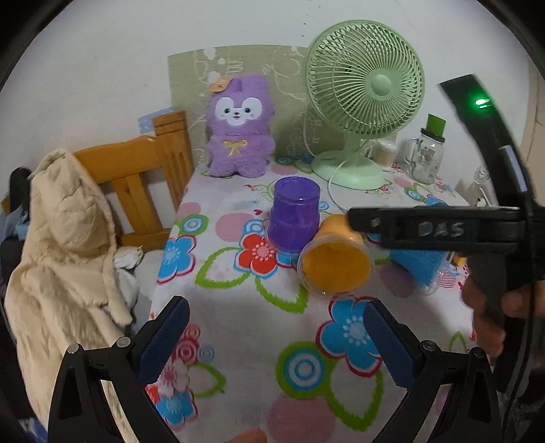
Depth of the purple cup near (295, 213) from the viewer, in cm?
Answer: Approximately 22.3 cm.
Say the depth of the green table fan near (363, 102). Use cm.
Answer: Approximately 24.6 cm.
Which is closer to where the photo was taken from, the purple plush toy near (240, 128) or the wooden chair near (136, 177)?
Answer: The purple plush toy.
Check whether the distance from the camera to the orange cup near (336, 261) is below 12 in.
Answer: Yes.
